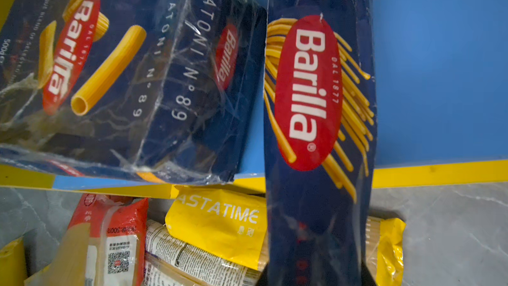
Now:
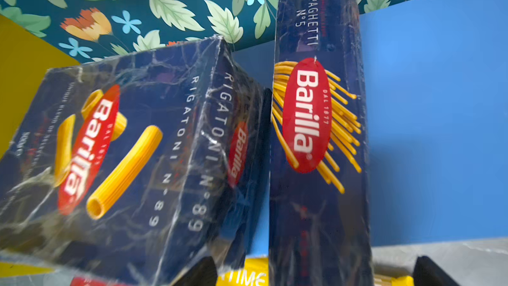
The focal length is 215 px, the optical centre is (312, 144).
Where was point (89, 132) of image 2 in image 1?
[70, 33]
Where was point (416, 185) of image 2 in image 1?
[412, 106]
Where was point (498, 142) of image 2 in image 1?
[502, 64]
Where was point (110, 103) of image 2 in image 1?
[90, 4]
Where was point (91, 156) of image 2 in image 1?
[73, 57]
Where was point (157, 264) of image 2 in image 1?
[139, 145]
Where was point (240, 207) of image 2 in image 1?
[229, 116]
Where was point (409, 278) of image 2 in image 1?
[398, 220]
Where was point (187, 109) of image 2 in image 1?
[172, 5]
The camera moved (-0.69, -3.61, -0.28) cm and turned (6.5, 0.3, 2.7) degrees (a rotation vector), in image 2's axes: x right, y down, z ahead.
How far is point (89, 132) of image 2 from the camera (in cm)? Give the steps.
Same point in image 1: (70, 33)
Lens distortion: small, but non-square pixels can throw off triangulation
Depth ≈ 14.9 cm
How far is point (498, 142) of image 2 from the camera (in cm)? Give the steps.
Same point in image 1: (502, 64)
Lens distortion: small
With the camera's turn undone = (502, 64) rotated by (-6.5, -0.3, -2.7) degrees = (490, 83)
Shift in y = 83 − 142 = -59 px
Pixels from centre = 83 − 144 = -61 px
Depth = (focal length × move down − pixels from centre × move ahead) ÷ shift = (215 × (-3.61) − (-61) × (-0.28)) ÷ (-59) = (-776.15 − 17.08) ÷ (-59) = -793.23 ÷ (-59) = 13.4 cm
